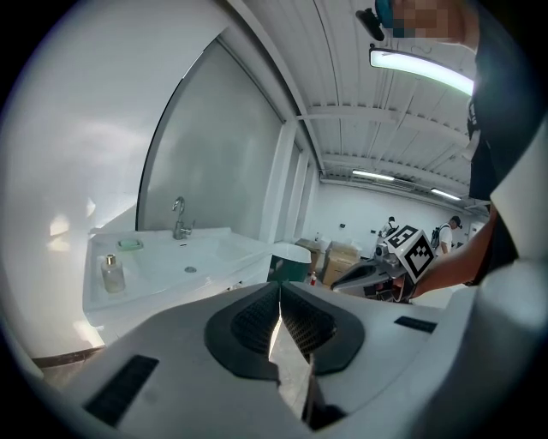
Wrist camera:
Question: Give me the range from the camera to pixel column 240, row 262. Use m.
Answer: Close to 0.56m.

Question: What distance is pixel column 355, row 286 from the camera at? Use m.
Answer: The depth is 0.19m.

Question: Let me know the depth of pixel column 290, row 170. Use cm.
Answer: The camera is 250cm from pixel column 290, row 170.

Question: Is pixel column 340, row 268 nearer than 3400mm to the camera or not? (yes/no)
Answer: yes

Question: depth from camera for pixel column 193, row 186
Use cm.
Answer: Looks like 84cm.

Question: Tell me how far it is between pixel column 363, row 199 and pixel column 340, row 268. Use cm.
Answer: Approximately 339cm.

